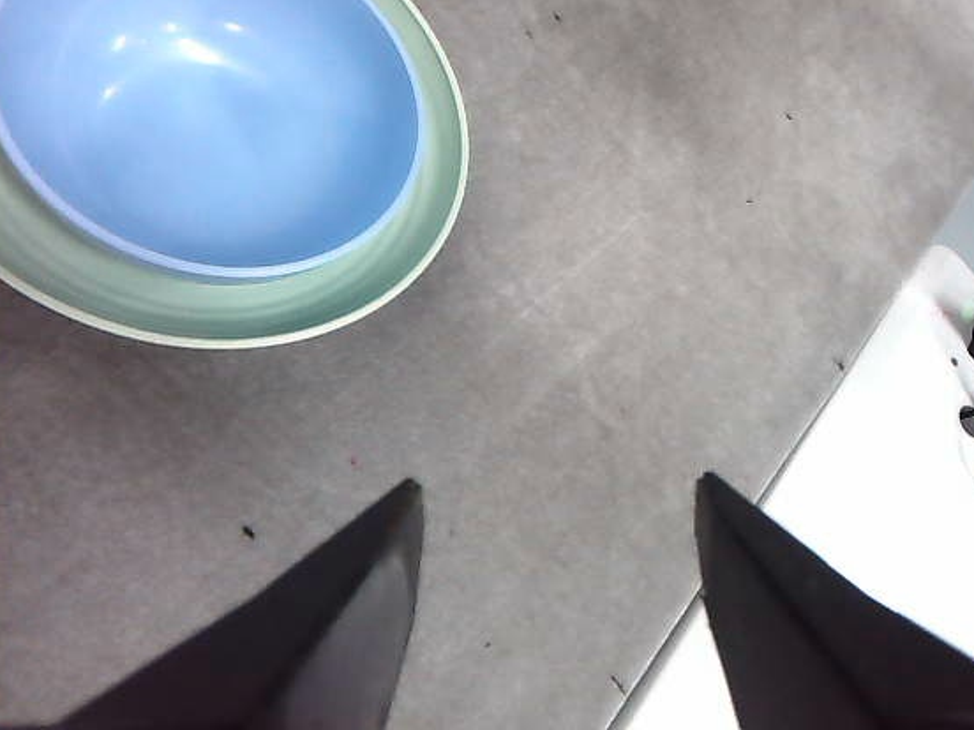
Query: State the lateral offset of the blue bowl near <202, 94> with respect to the gripper tips.
Result: Left by 5.5 in
Query: Please tell me the depth of the green plate near <122, 297> as seen from the camera.
Result: 9.8 in
Query: would 5.8 in of forward travel leave the gripper short of the blue bowl near <202, 94>
Result: Yes
Query: How much should the hand move up or down, in its own frame, to line up with the blue bowl near <202, 94>?
Result: Up by 1.6 in
